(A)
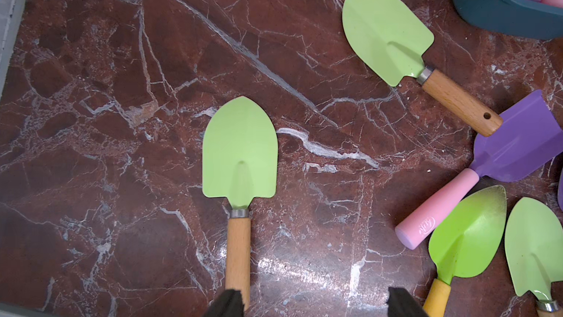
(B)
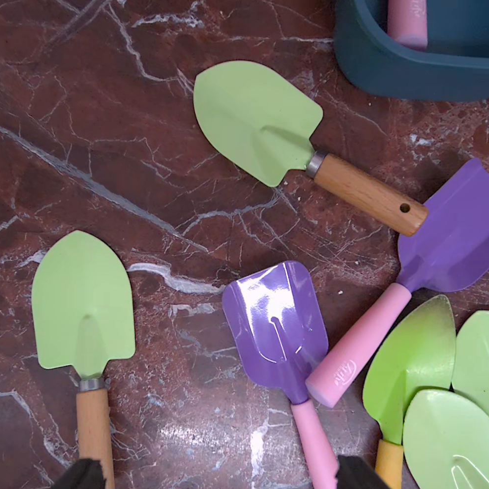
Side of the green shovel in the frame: left.
